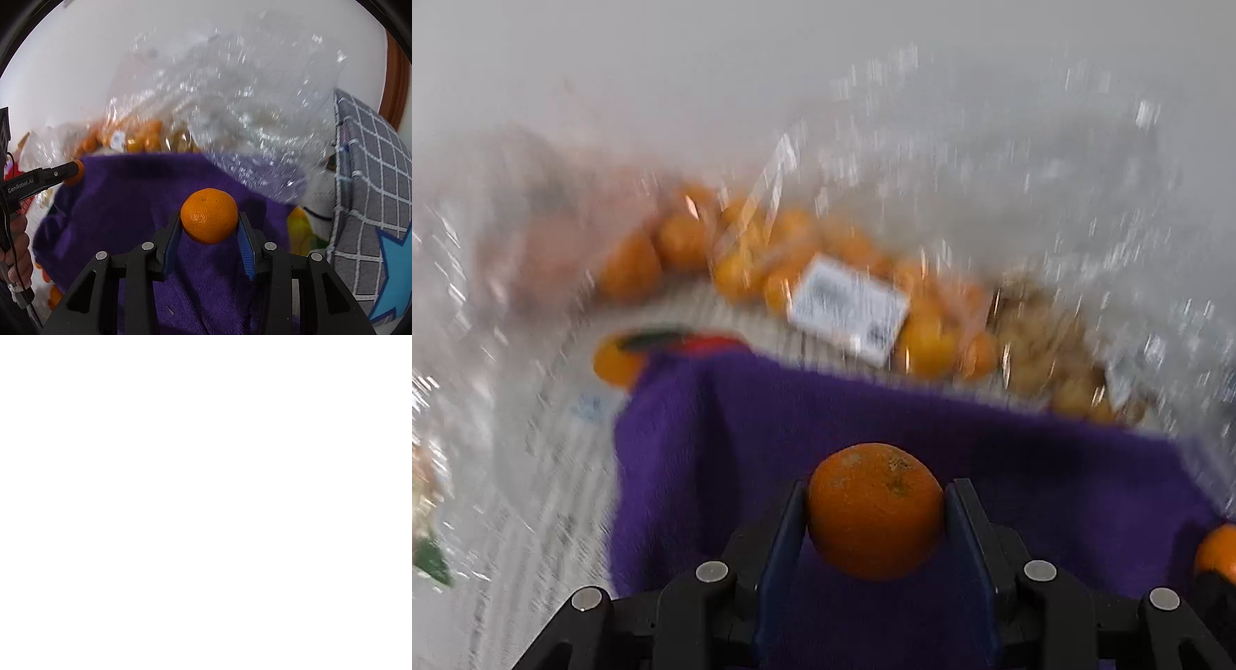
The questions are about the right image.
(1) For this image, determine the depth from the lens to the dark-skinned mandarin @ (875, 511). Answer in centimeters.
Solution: 10.2cm
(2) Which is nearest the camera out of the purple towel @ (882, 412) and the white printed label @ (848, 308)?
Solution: the purple towel
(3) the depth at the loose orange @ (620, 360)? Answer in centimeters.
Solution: 20.8cm
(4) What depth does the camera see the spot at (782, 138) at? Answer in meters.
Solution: 0.247m
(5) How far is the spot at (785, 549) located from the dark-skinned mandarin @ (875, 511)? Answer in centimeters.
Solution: 2.6cm
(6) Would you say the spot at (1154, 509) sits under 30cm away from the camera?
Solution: yep
